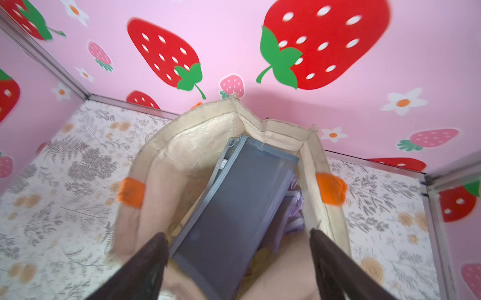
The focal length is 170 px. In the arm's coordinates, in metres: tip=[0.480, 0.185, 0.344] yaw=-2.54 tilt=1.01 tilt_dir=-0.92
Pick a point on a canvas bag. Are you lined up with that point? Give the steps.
Canvas bag: pixel (200, 130)
Where the gripper would land if lowered vertically: (246, 252)
Gap right in the picture ≈ -0.082 m
Gap up in the picture ≈ 0.180 m
Picture right, in the arm's axes = (cos(yaw), sin(yaw)) = (cos(-2.54), sin(-2.54)) = (-0.824, -0.566)
Picture up, in the arm's axes = (-sin(yaw), cos(yaw)) = (0.566, -0.824)
Move = gap right · picture right + gap up · picture up = -0.082 · (-0.824, -0.566) + 0.180 · (0.566, -0.824) = (0.169, -0.102) m
Goal = tip + move = (0.480, 0.185) + (0.169, -0.102) = (0.649, 0.083) m
Distance to move = √(0.169² + (-0.102)²) = 0.197 m
Lined up (within 0.02 m)? 0.197 ≥ 0.02, so no
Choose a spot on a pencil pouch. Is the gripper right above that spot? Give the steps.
Pencil pouch: pixel (234, 208)
Where the gripper would land if lowered vertically: (246, 252)
Gap right in the picture ≈ -0.022 m
Gap up in the picture ≈ 0.062 m
Picture right, in the arm's axes = (cos(yaw), sin(yaw)) = (cos(-2.54), sin(-2.54)) = (-0.824, -0.566)
Picture up, in the arm's axes = (-sin(yaw), cos(yaw)) = (0.566, -0.824)
Move = gap right · picture right + gap up · picture up = -0.022 · (-0.824, -0.566) + 0.062 · (0.566, -0.824) = (0.053, -0.039) m
Goal = tip + move = (0.480, 0.185) + (0.053, -0.039) = (0.533, 0.146) m
Distance to move = √(0.053² + (-0.039)²) = 0.066 m
Lined up (within 0.02 m)? 0.066 ≥ 0.02, so no
